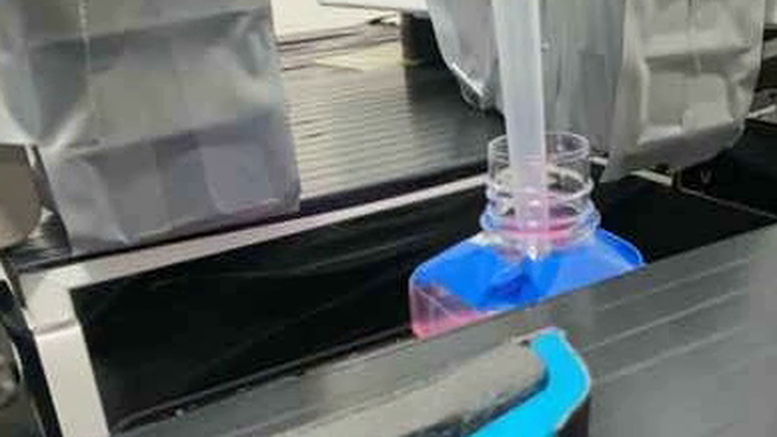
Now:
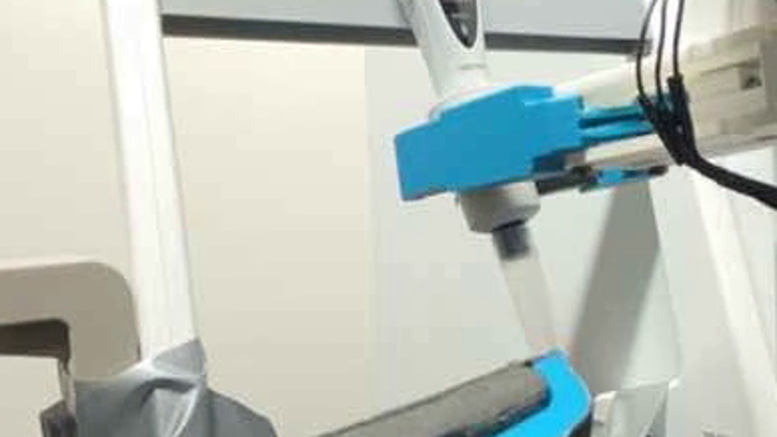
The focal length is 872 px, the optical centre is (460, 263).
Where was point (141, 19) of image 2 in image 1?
out of view
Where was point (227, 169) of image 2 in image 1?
out of view
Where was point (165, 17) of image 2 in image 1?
out of view
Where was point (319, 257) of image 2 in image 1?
out of view
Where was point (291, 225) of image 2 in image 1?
out of view
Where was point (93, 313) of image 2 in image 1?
out of view
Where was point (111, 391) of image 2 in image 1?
out of view
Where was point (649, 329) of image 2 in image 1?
out of view
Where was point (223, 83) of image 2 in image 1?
out of view
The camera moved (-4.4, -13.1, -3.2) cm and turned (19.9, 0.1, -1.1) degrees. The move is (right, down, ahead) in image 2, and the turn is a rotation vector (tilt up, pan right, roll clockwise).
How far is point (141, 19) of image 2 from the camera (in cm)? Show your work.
Match in image 1: out of view, so can't triangulate
Depth ≈ 35.5 cm
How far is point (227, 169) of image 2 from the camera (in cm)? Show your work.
Match in image 1: out of view, so can't triangulate
Depth ≈ 103.5 cm
